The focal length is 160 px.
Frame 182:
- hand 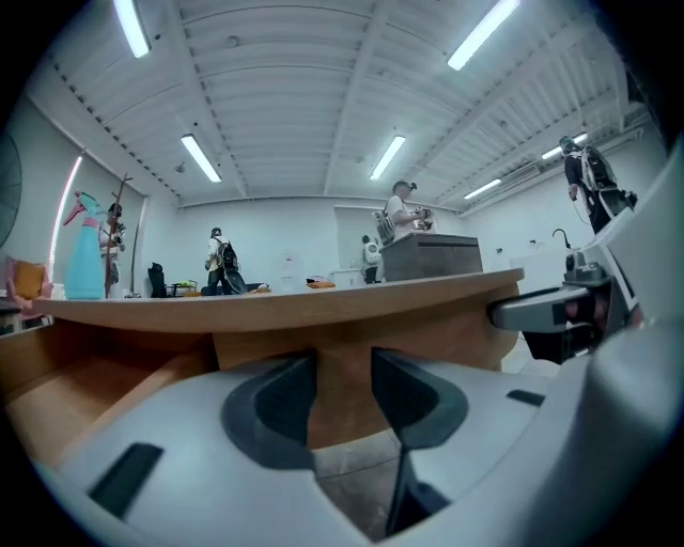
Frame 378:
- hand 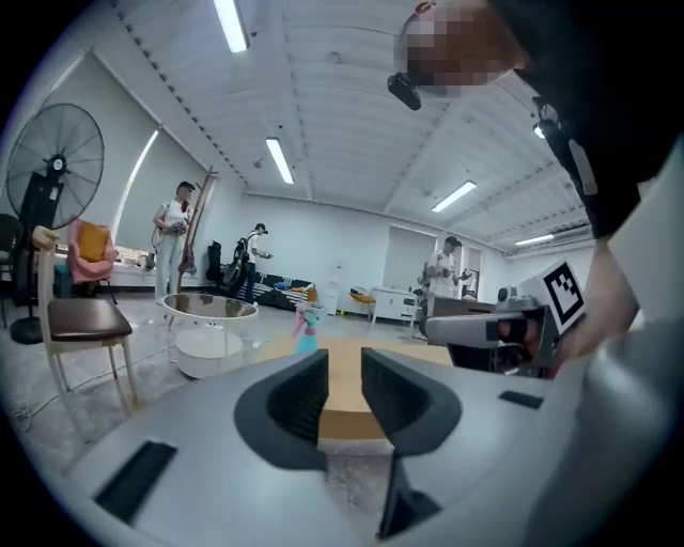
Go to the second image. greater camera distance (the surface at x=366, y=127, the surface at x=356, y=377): the surface at x=366, y=127
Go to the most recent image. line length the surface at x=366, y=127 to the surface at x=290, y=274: 3.20 m
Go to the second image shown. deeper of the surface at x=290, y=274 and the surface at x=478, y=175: the surface at x=290, y=274
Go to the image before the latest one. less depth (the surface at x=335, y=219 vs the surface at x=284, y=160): the surface at x=284, y=160
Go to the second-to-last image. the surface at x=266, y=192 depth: 3.31 m
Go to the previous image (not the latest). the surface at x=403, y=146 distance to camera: 2.40 m
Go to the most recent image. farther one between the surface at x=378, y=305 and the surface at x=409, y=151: the surface at x=378, y=305
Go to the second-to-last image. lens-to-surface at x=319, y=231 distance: 3.66 m
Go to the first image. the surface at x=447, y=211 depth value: 4.78 m
